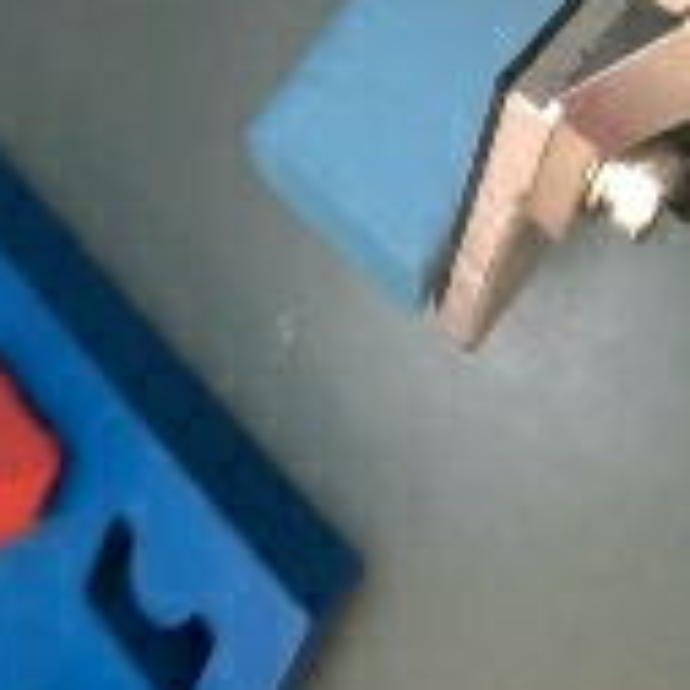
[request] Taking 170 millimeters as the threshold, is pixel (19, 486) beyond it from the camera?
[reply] yep
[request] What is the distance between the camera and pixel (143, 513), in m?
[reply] about 0.295 meters
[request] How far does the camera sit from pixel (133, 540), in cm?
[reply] about 33.3 centimeters
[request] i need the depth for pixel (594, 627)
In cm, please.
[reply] about 29.1 centimeters
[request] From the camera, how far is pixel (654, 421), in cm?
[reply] about 27.9 centimeters
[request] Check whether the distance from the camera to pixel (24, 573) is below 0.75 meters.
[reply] yep
